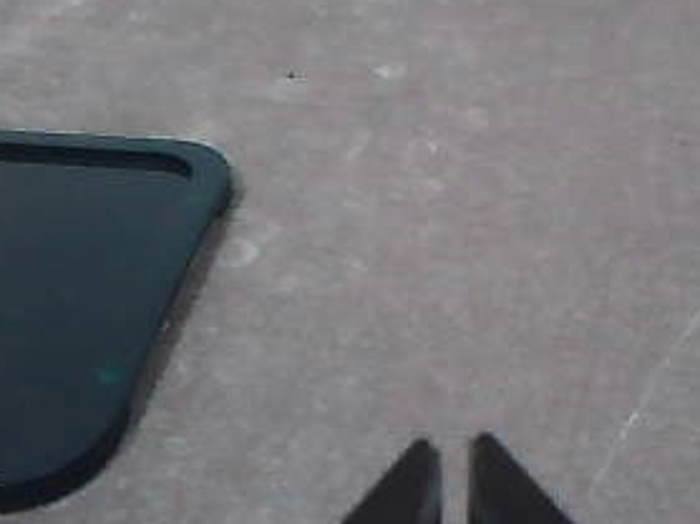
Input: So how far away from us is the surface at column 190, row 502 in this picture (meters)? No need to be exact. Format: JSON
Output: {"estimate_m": 0.28}
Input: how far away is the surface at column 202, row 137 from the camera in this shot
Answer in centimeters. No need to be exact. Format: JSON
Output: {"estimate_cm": 42}
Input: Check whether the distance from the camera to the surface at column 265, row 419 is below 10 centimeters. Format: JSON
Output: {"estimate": false}
